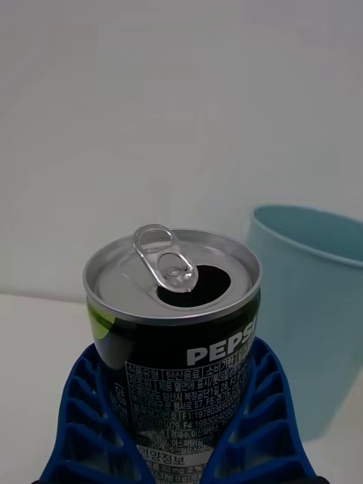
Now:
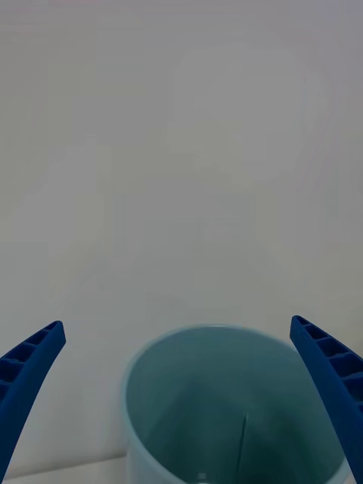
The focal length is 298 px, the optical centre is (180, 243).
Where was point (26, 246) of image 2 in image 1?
[187, 119]
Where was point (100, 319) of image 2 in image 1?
[224, 191]
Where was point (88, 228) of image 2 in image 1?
[233, 112]
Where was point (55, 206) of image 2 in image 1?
[215, 89]
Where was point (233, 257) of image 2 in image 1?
[340, 160]
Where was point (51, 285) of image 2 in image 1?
[196, 154]
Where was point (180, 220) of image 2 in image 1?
[305, 118]
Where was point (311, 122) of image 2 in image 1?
out of view
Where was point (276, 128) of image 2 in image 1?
out of view
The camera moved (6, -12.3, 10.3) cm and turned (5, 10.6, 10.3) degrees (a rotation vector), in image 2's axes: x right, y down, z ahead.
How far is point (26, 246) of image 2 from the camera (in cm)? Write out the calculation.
Match in image 1: (187, 119)
Lens distortion: small
Without the rotation = (187, 119) rotated by (-5, -10.6, -10.3) degrees = (112, 152)
Disparity in y = 152 - 246 = -94 px
Pixels from centre = 152 - 243 = -91 px
Depth = (focal length · move down - pixels from centre · move ahead) / disparity = (298 · (-12.3) - (-91) · 10.3) / (-94) = (-3665.4 - (-937.3)) / (-94) = -2728.1 / (-94) = 29.0 cm
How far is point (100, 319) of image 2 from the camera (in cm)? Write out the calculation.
Match in image 1: (224, 191)
Lens distortion: small
Without the rotation = (224, 191) rotated by (-5, -10.6, -10.3) degrees = (161, 216)
Disparity in y = 216 - 319 = -103 px
Pixels from centre = 216 - 243 = -27 px
Depth = (focal length · move down - pixels from centre · move ahead) / disparity = (298 · (-12.3) - (-27) · 10.3) / (-103) = (-3665.4 - (-278.1)) / (-103) = -3387.3 / (-103) = 32.9 cm
